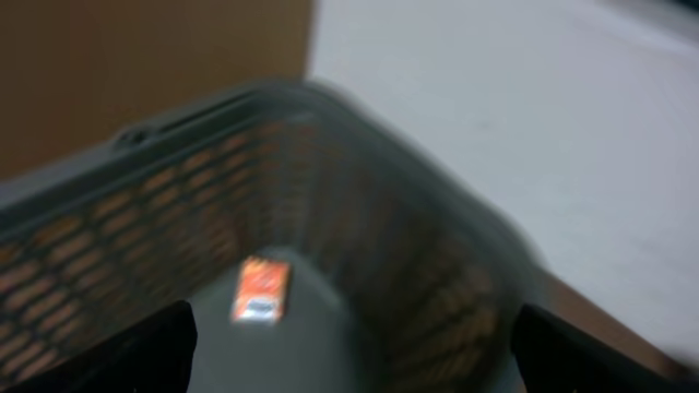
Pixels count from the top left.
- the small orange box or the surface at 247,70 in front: the small orange box
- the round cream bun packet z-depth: no round cream bun packet visible
